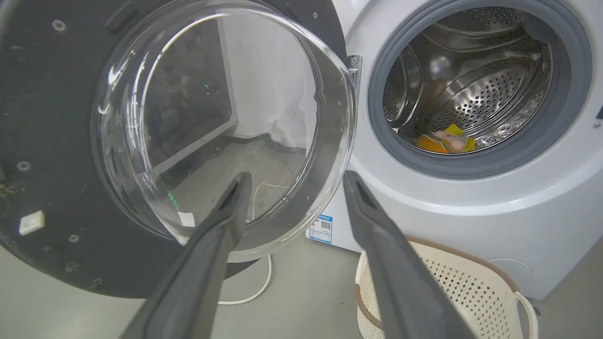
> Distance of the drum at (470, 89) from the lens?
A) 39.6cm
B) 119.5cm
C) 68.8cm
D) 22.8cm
C)
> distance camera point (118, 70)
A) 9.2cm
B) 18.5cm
B)
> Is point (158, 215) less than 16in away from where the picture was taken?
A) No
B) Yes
B)
